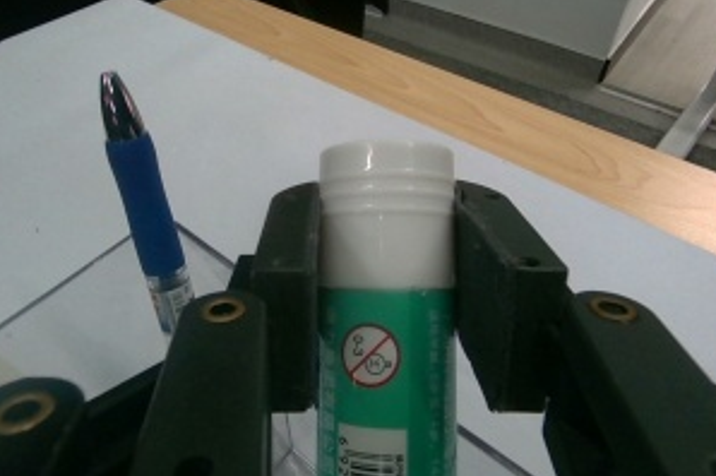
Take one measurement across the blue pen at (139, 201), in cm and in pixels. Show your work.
Physical size ≈ 1.0 cm
Edges: (125, 206), (164, 194)
Size in pixels = sqrt((164 - 125)^2 + (206 - 194)^2) = 41 px
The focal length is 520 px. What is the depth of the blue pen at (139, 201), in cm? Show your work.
Depth = focal length * physical size / size in pixels = 520 * 1.0 / 41 = 12.7 cm
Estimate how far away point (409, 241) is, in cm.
8.8
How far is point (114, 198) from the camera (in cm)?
30.0
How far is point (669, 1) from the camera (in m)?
1.87
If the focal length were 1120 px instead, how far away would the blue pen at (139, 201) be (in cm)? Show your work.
Depth = focal length * physical size / size in pixels = 1120 * 1.0 / 41 = 27.3 cm
